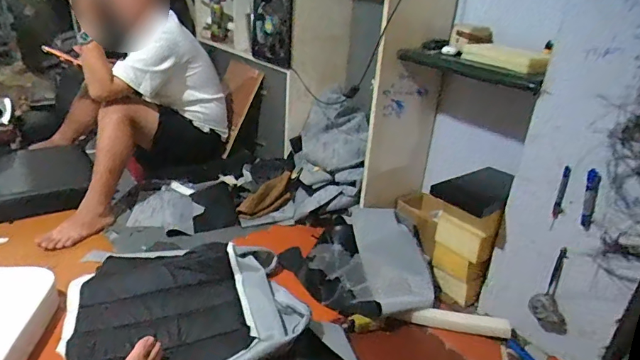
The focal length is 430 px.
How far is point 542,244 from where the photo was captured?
1.110m

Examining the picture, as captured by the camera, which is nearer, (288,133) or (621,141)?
(621,141)

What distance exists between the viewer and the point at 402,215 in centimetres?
141.3

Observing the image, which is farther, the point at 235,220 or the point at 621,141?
the point at 235,220

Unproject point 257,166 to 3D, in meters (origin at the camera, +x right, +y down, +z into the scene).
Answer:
(-0.259, -0.055, 1.797)

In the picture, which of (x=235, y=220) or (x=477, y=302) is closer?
(x=477, y=302)

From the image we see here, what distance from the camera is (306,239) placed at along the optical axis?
1470mm

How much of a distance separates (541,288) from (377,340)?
447mm

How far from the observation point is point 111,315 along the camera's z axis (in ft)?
3.296

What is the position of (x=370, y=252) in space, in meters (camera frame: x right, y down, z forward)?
(0.153, 0.223, 1.323)

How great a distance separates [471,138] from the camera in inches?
58.27

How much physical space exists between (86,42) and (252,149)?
2.401 feet

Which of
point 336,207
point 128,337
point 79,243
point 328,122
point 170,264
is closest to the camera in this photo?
point 128,337

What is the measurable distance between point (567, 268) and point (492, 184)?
304 millimetres

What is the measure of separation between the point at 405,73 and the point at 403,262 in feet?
1.956

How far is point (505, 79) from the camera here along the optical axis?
110.6 cm

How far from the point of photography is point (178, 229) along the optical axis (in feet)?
4.749

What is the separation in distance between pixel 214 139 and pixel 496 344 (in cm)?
126.6

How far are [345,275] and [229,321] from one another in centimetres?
37.0

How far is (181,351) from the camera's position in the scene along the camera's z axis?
983 millimetres

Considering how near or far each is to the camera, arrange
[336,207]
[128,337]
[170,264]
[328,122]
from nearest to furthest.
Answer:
[128,337] → [170,264] → [336,207] → [328,122]

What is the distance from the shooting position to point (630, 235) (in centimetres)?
98.1

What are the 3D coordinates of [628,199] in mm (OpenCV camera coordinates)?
(689, 44, 964)
